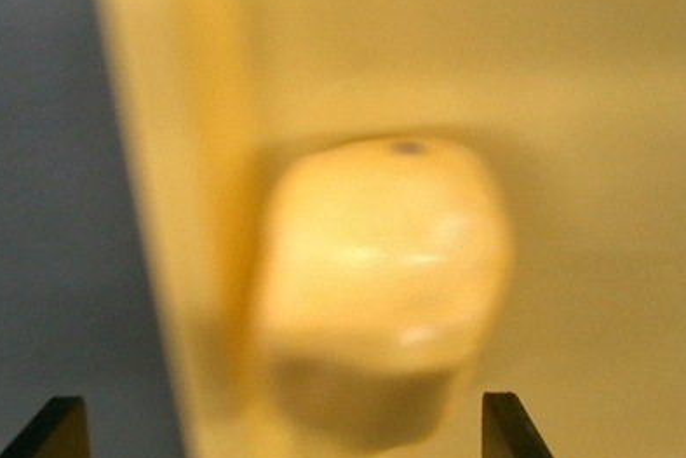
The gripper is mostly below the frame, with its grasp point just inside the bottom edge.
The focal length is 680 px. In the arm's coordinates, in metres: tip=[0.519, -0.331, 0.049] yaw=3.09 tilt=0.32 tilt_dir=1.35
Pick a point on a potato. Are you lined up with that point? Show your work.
Potato: at (378, 282)
Going straight down, the gripper lands at: (289, 419)
Offset right in the picture ≈ 0.022 m
Offset up in the picture ≈ 0.040 m
Picture right, in the arm's axes = (cos(yaw), sin(yaw)) = (cos(3.09), sin(3.09)) = (-0.999, 0.052)
Picture up, in the arm's axes = (-sin(yaw), cos(yaw)) = (-0.052, -0.999)
Move = offset right × picture right + offset up × picture up = 0.022 × (-0.999, 0.052) + 0.040 × (-0.052, -0.999) = (-0.024, -0.039) m
Target = tip + move = (0.519, -0.331) + (-0.024, -0.039) = (0.495, -0.370) m
Length of the move = √((-0.024)² + (-0.039)²) = 0.046 m
Lined up (within 0.02 m)? 0.046 ≥ 0.02, so no
